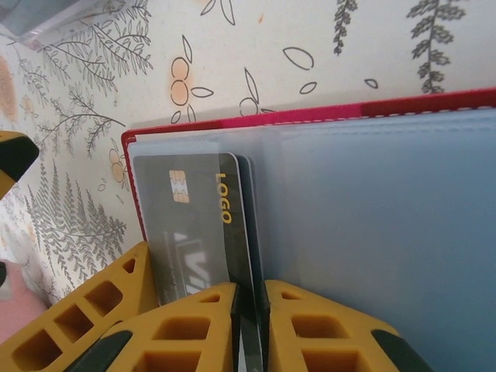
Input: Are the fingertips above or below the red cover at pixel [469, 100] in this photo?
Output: below
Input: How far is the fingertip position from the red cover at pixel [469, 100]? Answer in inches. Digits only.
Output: 2.9
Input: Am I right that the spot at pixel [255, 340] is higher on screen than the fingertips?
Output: no
